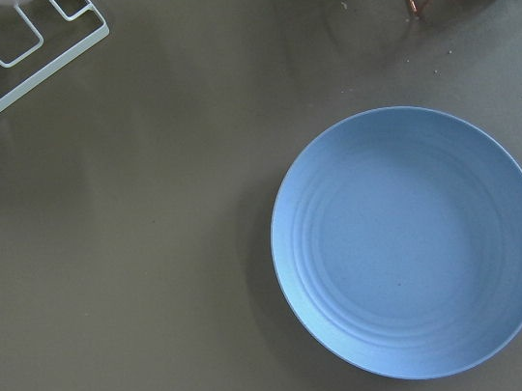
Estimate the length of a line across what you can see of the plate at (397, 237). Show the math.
Physical size ≈ 22.3 cm
Edges: (398, 107), (398, 377)
Apparent size = 377 - 107 = 270 px
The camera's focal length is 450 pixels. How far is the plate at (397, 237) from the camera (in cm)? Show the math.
Depth = focal length × physical size / apparent size = 450 × 22.3 / 270 = 37.2 cm
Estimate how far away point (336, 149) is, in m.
0.39
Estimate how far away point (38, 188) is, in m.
0.41
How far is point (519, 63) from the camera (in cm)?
41.6
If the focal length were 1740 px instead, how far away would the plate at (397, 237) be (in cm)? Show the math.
Depth = focal length × physical size / apparent size = 1740 × 22.3 / 270 = 143.7 cm
